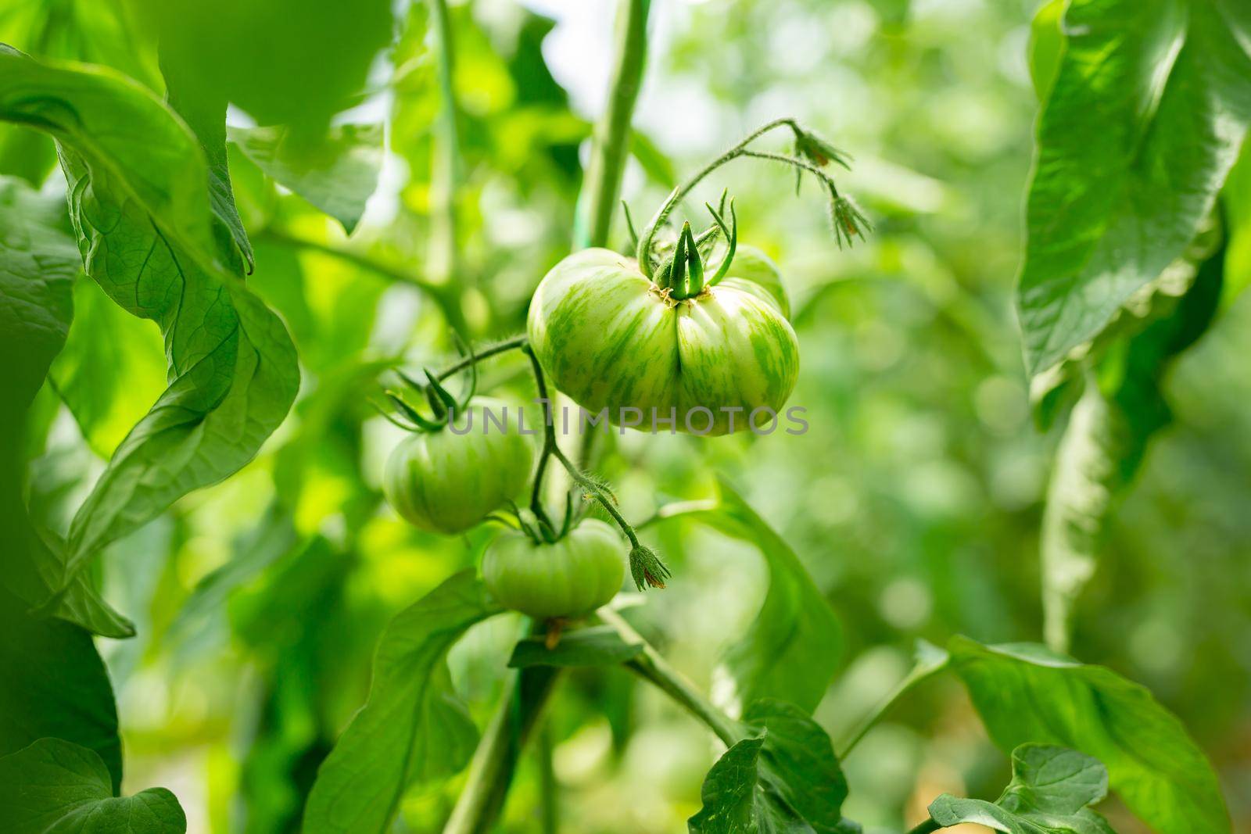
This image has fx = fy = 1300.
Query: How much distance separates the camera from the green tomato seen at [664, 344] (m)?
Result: About 0.328 meters.
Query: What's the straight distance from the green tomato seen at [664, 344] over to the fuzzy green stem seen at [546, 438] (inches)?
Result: My estimate is 2.3 inches.
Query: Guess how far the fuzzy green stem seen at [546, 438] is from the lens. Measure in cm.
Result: Roughly 37.2 centimeters.
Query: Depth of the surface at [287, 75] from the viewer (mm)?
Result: 249 millimeters or so.
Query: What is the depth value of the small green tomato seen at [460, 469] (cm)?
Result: That's 38.0 centimeters.
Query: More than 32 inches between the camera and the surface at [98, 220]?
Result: Nope
